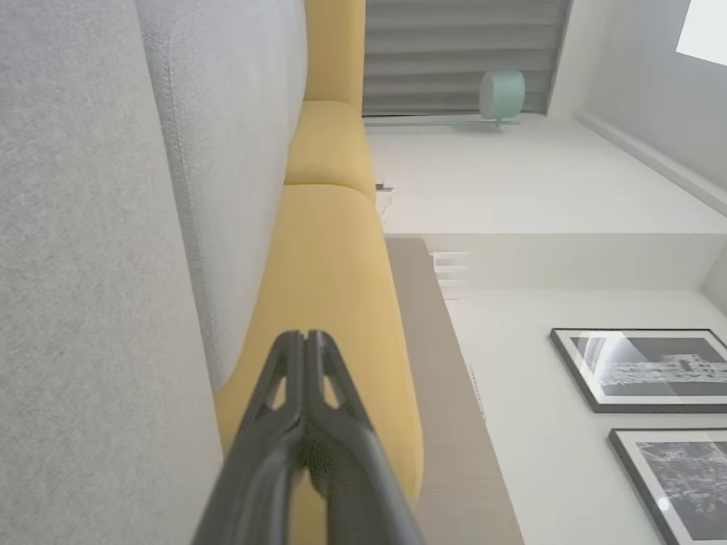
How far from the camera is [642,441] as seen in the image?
1.517 m

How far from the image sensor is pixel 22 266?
0.176 m

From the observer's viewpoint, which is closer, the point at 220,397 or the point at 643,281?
the point at 220,397

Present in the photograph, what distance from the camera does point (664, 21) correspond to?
3070 millimetres

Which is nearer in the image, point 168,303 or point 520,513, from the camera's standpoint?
point 168,303

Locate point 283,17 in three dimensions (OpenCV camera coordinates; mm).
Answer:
(-249, -789, 1530)

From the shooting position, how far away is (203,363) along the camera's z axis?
0.471 metres

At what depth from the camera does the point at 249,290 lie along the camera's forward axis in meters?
0.843

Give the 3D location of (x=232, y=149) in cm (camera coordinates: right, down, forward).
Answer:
(-17.9, -16.9, 66.2)

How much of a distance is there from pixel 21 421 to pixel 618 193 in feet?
9.225

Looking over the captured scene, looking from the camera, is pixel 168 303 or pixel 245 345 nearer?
pixel 168 303

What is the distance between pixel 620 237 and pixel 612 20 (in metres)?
2.159

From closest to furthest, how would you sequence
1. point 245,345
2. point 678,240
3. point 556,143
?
point 245,345 → point 678,240 → point 556,143

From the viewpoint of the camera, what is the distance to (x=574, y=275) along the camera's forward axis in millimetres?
2270

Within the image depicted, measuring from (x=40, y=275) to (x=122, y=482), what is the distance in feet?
0.451

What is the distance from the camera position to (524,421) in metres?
1.606

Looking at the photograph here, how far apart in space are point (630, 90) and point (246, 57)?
10.762ft

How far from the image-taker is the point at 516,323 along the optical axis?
6.803 feet

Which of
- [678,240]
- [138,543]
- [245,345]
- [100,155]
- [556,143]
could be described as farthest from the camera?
[556,143]

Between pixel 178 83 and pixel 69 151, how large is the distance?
34.7 centimetres

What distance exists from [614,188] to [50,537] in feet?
9.368

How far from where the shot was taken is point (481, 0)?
3491 mm

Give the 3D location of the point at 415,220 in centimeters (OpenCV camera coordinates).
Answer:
(22.1, -22.6, 220.7)
